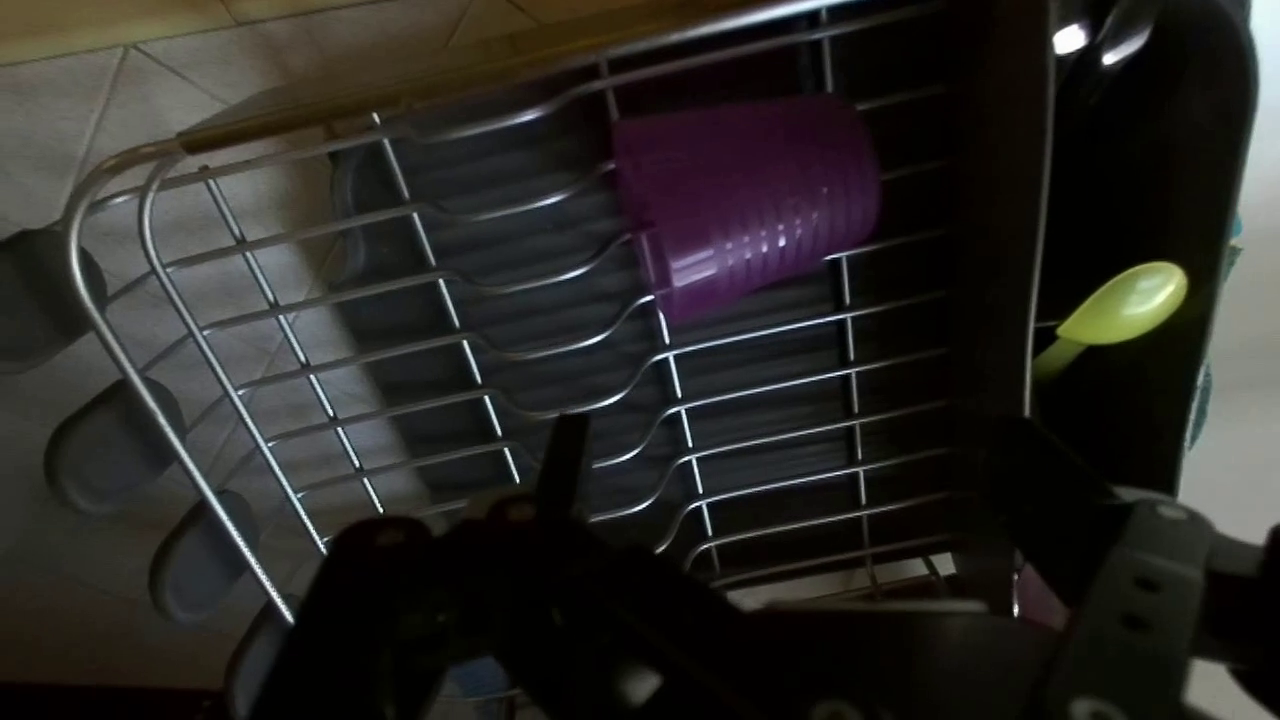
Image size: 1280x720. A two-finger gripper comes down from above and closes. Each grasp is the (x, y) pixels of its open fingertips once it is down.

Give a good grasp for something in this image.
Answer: [[698, 101], [759, 293]]

